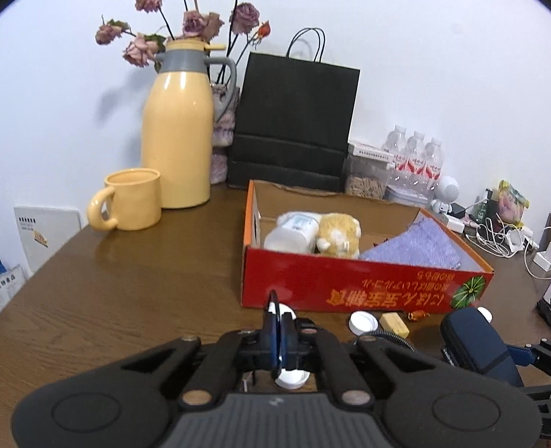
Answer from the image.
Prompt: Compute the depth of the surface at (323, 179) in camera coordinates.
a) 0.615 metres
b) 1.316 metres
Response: a)

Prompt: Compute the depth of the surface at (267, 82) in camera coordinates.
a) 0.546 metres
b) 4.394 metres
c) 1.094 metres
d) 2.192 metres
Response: a)

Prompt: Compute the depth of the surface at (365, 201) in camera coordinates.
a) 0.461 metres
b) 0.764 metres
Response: a)

